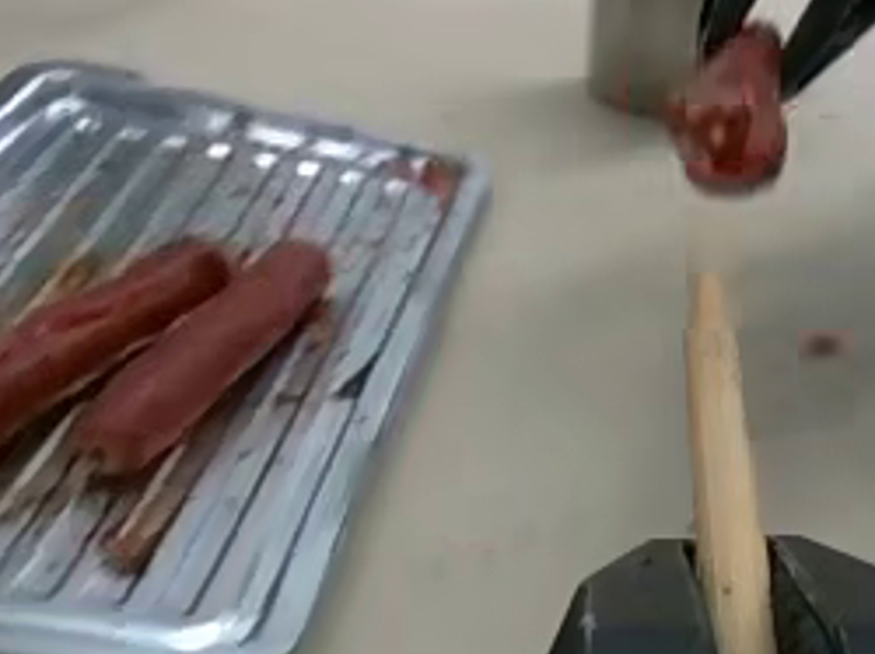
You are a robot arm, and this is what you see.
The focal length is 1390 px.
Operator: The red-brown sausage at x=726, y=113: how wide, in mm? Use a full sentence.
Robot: The width across the red-brown sausage at x=726, y=113 works out to 26 millimeters.
